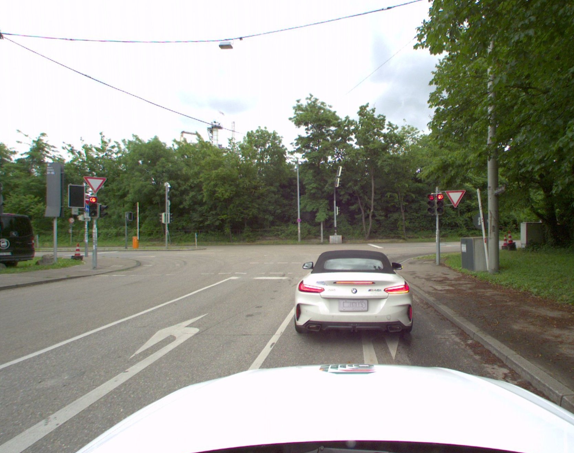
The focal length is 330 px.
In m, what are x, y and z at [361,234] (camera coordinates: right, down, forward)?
(9.41, 0.97, 40.30)

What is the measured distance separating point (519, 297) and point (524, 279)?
7.85ft

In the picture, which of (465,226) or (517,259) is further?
(465,226)

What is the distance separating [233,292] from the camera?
30.9ft

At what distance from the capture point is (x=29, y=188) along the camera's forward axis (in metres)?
49.0

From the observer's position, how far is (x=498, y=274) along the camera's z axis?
951 centimetres

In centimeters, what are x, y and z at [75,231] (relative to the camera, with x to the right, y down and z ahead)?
(-2555, 68, 4662)

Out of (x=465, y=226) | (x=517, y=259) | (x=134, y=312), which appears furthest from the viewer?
(x=465, y=226)

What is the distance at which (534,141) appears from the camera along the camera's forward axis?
5.18 metres

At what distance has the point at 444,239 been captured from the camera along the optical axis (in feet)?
123

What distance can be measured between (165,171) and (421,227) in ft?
102

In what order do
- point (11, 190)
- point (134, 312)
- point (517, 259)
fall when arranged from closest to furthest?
point (134, 312) → point (517, 259) → point (11, 190)

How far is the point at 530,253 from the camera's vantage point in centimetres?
1469

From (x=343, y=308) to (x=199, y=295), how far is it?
18.0ft

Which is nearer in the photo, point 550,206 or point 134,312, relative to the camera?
point 134,312

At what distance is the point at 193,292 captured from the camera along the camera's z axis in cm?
965

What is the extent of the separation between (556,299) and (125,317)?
27.9ft

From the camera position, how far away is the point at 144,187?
1641 inches

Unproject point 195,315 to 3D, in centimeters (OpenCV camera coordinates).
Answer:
(-171, 172, 687)

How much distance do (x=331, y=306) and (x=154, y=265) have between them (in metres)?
15.6

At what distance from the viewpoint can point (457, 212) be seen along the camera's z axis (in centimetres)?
3949

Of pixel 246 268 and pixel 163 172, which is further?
pixel 163 172

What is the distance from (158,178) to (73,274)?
93.9 feet
